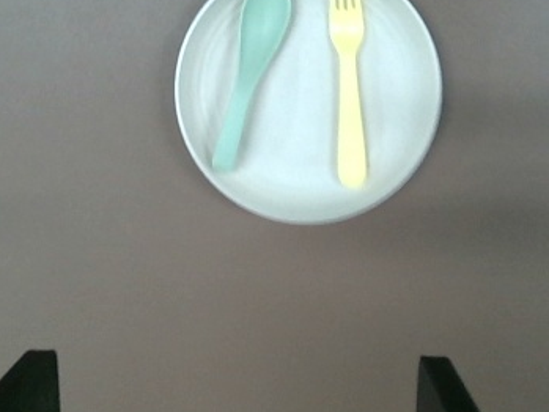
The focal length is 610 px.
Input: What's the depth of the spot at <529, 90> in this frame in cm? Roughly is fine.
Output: I'd say 47 cm.
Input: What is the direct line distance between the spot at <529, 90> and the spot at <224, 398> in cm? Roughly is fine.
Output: The distance is about 36 cm.
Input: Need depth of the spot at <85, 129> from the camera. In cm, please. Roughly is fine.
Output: Somewhere near 48 cm.
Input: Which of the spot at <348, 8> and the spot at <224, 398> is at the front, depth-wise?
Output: the spot at <348, 8>
